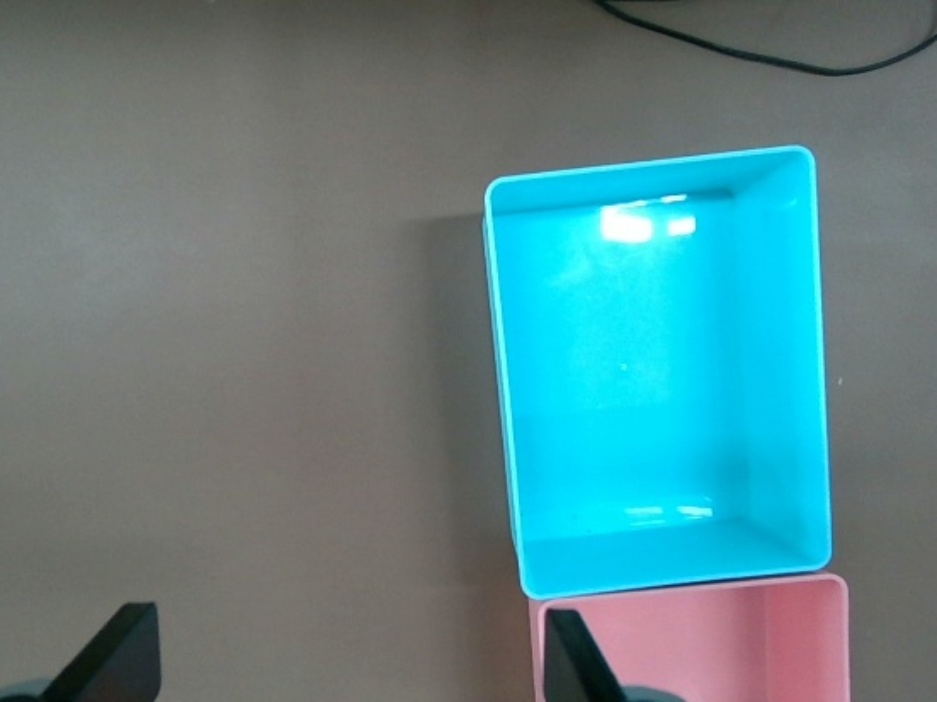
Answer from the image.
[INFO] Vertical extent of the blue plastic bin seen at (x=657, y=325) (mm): 92
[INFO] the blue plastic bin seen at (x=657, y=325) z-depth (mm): 584
